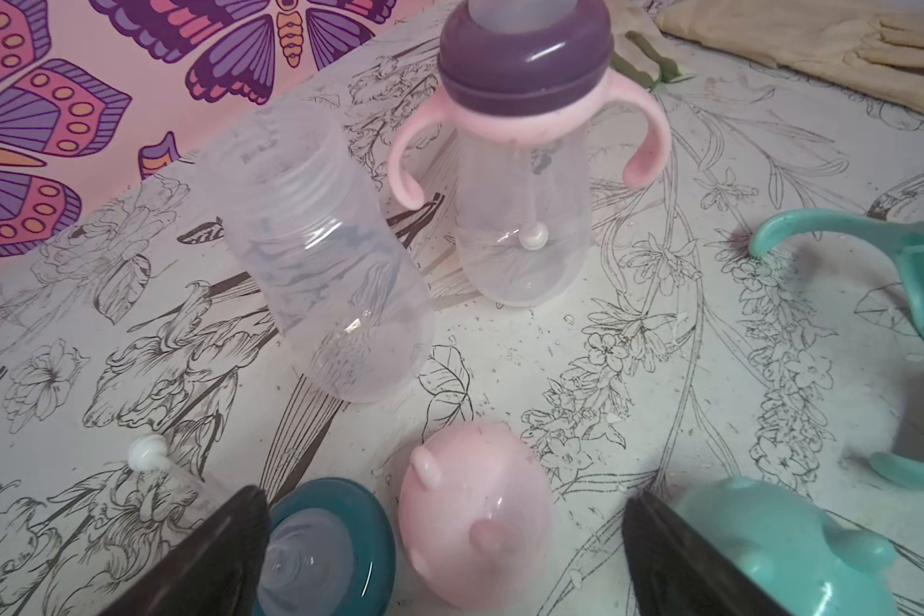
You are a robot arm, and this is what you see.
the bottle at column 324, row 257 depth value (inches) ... 5.4
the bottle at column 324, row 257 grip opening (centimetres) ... 5.3
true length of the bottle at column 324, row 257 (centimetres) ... 13.7
